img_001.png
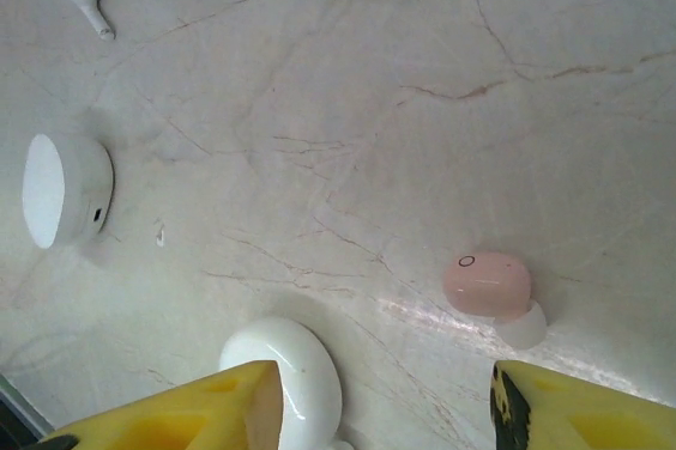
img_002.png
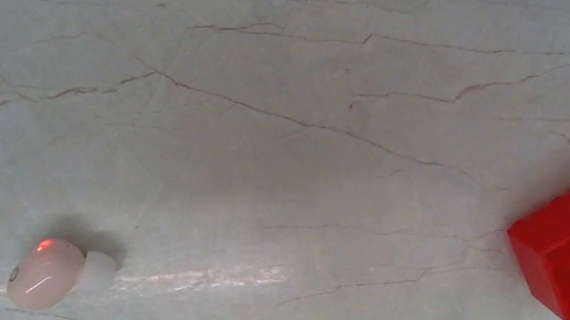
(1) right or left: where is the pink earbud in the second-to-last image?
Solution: right
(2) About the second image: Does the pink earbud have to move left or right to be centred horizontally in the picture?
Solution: right
